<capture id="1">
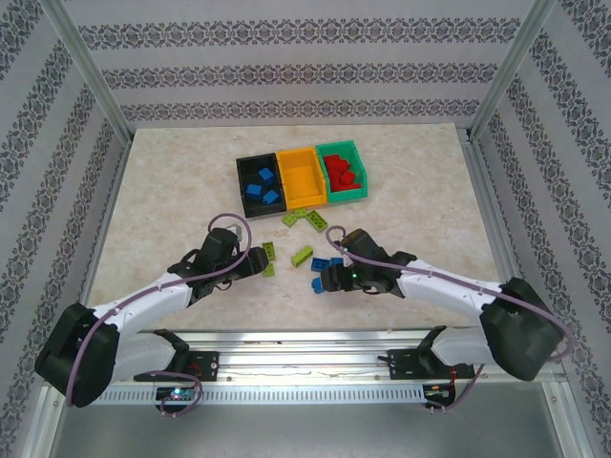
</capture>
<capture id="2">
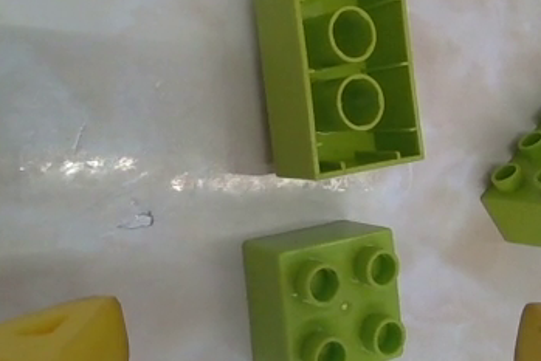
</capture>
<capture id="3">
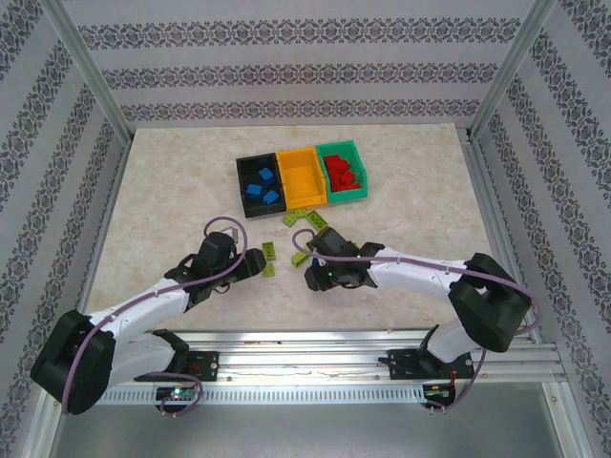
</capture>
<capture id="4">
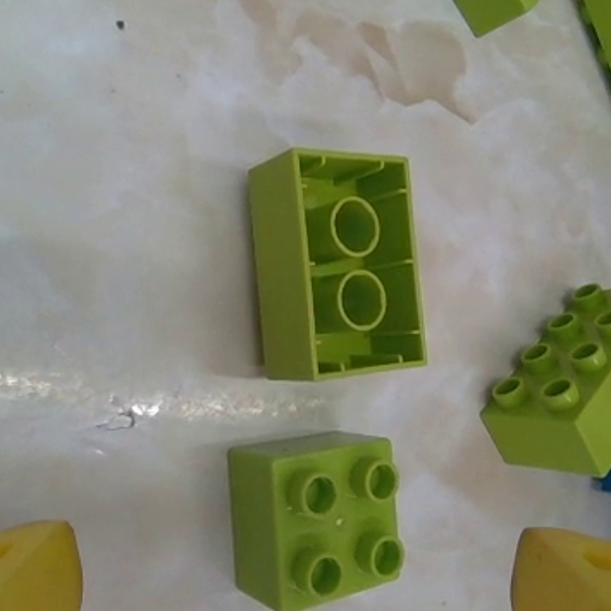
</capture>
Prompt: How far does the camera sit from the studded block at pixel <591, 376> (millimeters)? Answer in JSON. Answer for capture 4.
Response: {"result_mm": 181}

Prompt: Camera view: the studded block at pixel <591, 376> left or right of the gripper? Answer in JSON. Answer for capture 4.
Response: {"result": "right"}

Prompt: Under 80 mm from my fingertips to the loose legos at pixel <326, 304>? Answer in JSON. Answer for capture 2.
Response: {"result": true}

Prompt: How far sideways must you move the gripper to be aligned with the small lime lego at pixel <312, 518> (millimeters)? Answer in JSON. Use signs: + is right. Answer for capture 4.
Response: {"right_mm": 3}

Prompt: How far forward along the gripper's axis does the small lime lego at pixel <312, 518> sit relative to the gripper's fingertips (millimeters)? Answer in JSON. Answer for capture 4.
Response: {"result_mm": 33}

